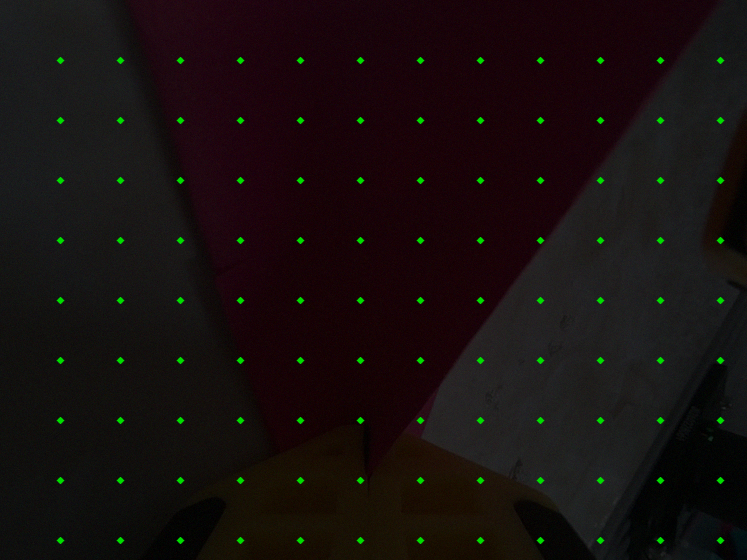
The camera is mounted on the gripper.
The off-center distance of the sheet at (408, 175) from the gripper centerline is 0.7 cm to the right.
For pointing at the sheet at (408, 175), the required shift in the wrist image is up.
